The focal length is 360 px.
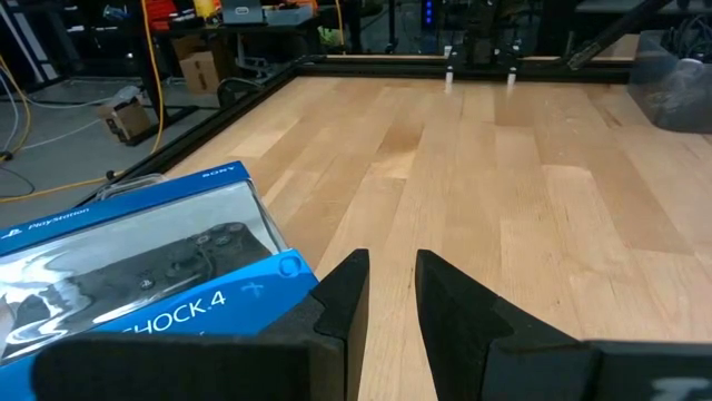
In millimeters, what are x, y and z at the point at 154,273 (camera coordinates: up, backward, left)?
(-47, -241, 138)

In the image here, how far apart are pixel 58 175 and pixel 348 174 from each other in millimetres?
2728

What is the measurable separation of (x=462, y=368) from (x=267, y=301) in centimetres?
14.5

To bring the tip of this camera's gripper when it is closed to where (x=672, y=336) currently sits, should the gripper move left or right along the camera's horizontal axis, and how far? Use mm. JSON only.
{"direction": "right", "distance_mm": 187}

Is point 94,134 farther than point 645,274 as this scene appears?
Yes

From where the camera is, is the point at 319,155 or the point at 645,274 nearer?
the point at 645,274

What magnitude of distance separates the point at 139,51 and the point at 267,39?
819 mm

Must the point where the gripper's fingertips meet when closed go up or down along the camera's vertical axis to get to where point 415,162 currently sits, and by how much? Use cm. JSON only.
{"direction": "up", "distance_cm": 6.8}

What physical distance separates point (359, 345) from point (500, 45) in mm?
676

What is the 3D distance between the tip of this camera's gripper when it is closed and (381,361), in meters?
0.14

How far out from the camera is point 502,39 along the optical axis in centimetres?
62.3

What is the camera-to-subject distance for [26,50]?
3.65 meters

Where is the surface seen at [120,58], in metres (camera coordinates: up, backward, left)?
(1.498, -3.681, 2.461)

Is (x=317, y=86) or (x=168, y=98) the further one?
(x=168, y=98)

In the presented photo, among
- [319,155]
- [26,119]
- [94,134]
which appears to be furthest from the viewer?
[26,119]

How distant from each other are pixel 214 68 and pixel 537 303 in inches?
143.67

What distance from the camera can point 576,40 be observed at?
90.4 cm

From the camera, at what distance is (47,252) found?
24.2cm

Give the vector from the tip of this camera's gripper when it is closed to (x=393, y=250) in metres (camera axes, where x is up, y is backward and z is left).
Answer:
(-0.020, -0.198, -0.019)

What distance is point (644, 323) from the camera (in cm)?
23.4

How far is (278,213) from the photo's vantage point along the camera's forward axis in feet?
1.19

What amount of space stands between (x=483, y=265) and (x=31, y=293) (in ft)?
1.02

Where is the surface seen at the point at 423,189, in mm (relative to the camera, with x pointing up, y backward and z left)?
(14, -379, -67)

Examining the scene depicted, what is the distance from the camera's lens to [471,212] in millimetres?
343

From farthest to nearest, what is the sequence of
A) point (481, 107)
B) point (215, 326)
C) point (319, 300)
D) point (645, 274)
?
point (481, 107)
point (645, 274)
point (215, 326)
point (319, 300)

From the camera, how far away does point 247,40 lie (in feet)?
8.26

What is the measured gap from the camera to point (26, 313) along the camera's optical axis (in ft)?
0.69
